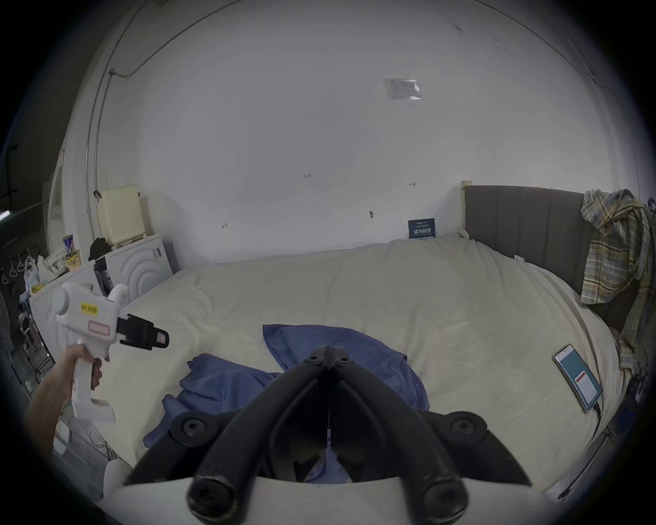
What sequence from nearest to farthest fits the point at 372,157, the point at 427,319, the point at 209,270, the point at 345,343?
1. the point at 345,343
2. the point at 427,319
3. the point at 372,157
4. the point at 209,270

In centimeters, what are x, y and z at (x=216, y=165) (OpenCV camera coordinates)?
(-76.1, -65.9, 107.9)

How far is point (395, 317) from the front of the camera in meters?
0.44

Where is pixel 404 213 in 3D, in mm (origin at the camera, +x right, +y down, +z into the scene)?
(451, -295, 1075)

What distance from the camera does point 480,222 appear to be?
2.566 ft

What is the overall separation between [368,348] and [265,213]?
1.06 m

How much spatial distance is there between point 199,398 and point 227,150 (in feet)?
4.40

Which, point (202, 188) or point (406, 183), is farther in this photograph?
point (202, 188)

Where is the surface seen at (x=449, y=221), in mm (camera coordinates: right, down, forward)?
(763, -256, 1052)

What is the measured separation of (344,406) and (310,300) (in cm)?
52.0

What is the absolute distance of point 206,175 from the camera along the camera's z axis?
1.11 metres

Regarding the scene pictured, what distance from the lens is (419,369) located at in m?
0.29

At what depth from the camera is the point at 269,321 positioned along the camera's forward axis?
507 millimetres

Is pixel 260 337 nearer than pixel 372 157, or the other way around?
pixel 260 337

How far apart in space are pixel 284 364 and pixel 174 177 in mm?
1623

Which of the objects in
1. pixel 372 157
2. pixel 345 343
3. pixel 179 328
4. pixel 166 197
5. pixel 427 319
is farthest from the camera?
pixel 166 197

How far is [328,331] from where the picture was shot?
1.351ft

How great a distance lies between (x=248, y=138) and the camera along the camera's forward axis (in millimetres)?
1008

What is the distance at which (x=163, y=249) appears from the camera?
1176 millimetres

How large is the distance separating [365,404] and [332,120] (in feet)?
4.08

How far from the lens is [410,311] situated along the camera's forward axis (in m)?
0.44

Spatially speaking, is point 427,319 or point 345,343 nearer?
point 345,343

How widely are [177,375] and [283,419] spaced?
1.560 feet
